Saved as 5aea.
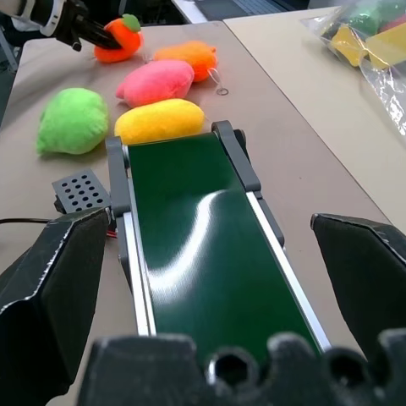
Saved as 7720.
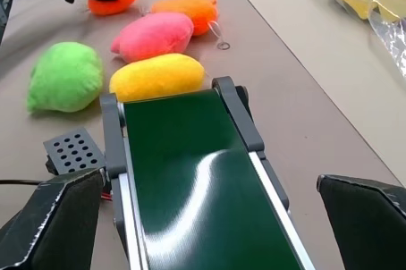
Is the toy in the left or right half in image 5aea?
left
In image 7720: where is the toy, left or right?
left
